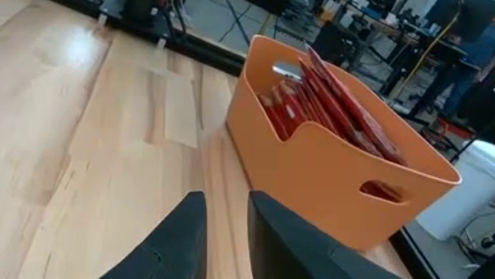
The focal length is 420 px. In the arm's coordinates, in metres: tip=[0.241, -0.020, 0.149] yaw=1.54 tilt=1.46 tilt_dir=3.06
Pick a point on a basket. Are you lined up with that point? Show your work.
Basket: pixel (322, 170)
Going straight down, the gripper lands: below the image
Offset right in the image: about 0.152 m
Offset up in the image: about 0.223 m
Image right, in the arm's axes = (cos(yaw), sin(yaw)) = (cos(1.54), sin(1.54)) = (0.031, 1.000)
Image up, in the arm's axes = (-sin(yaw), cos(yaw)) = (-1.000, 0.031)
Move = offset right * image right + offset up * image up = 0.152 * (0.031, 1.000) + 0.223 * (-1.000, 0.031) = (-0.218, 0.159) m
New position = tip + move = (0.241, -0.020) + (-0.218, 0.159) = (0.023, 0.139) m
Distance to move = sqrt((-0.218)^2 + 0.159^2) = 0.270 m
Lined up (within 0.02 m)? 0.270 >= 0.02, so no
